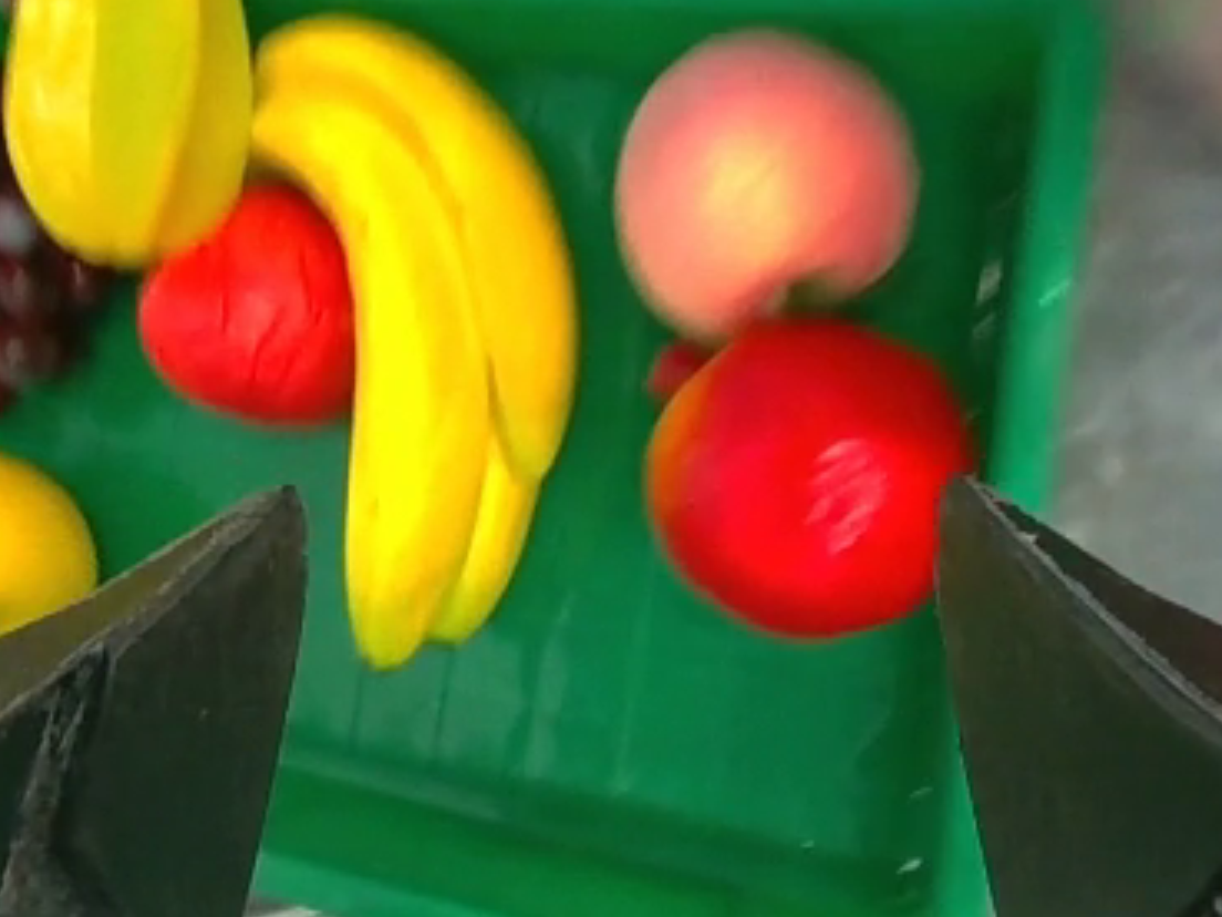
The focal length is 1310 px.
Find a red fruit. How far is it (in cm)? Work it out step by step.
Pixel: (801, 460)
Edge pixels: (753, 621), (856, 327)
Span in the image = sqrt((856 - 753)^2 + (621 - 327)^2) = 312 px
True span ≈ 7.2 cm
Depth = focal length * true span / span in the image = 1310 * 7.2 / 312 = 30.2 cm
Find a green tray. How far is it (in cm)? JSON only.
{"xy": [649, 802], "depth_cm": 35.8}
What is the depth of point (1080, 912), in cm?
10.2
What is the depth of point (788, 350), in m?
0.298
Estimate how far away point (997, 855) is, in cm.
12.5
